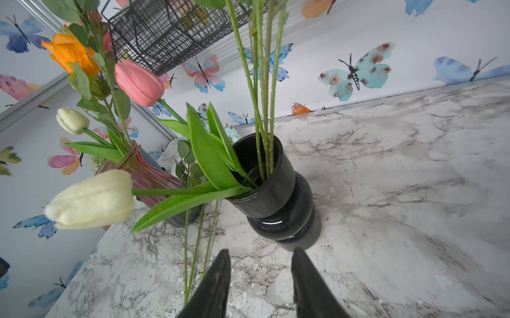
Only counting the approach direction, the black vase @ [275, 193] is forward of the fingertip plane by 89 millimeters.
Seen from the wrist camera, the black vase @ [275, 193] is offset from the fingertips by 19 millimeters to the right.
